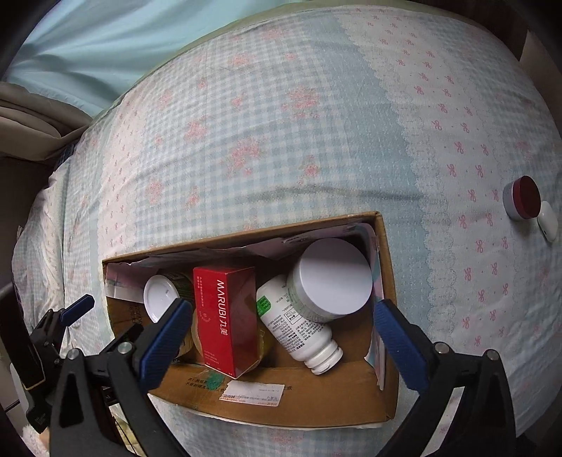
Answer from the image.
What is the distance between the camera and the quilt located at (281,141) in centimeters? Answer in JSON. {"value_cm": 24.6}
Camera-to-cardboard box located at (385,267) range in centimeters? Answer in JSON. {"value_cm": 12.3}
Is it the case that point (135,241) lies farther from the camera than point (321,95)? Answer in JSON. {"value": true}
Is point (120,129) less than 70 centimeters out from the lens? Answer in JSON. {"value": true}
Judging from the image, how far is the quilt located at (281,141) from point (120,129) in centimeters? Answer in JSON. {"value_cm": 45.1}
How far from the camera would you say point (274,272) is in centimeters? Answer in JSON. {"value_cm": 23.7}
